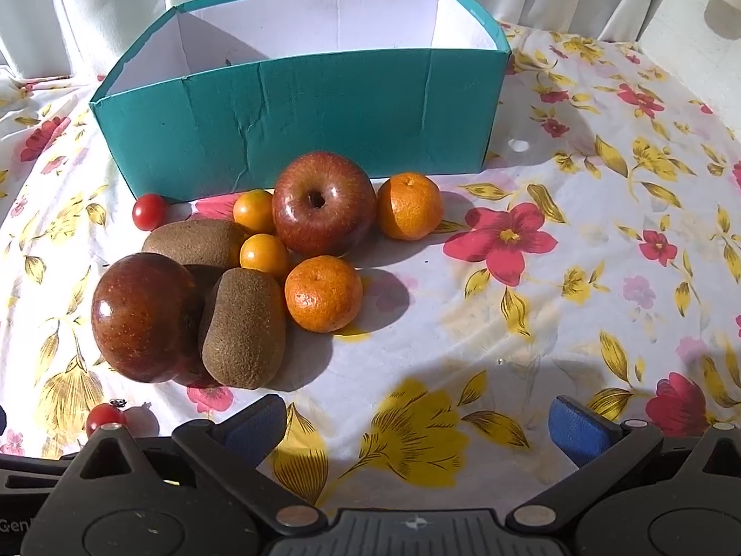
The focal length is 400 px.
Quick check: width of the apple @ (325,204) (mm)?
around 62 millimeters
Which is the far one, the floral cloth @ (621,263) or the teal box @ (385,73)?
the floral cloth
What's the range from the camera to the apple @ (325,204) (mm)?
around 224 millimeters
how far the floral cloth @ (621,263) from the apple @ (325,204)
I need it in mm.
around 218 millimeters
